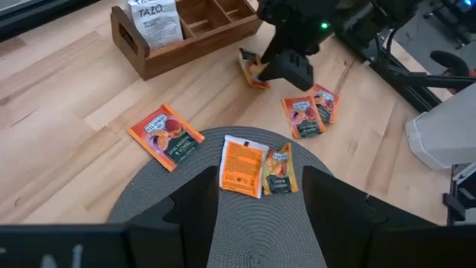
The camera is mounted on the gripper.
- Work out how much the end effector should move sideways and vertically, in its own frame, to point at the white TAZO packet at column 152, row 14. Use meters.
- The alignment correction needed for the white TAZO packet at column 152, row 14 in the end effector's frame is 0.124 meters to the left and 0.098 meters up.
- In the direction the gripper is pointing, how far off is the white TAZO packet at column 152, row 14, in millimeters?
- About 247 millimeters along the axis.
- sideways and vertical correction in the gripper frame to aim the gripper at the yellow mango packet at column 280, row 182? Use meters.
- It's 0.048 meters to the right and 0.129 meters down.
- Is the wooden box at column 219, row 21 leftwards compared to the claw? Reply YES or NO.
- YES
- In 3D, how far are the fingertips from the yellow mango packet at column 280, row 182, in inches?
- 10.0 inches in a straight line.
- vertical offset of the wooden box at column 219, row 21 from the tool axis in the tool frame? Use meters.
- The up/down offset of the wooden box at column 219, row 21 from the tool axis, in gripper coordinates, is 0.098 meters up.
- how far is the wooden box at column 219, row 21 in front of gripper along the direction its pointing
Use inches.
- Around 13.5 inches to go.
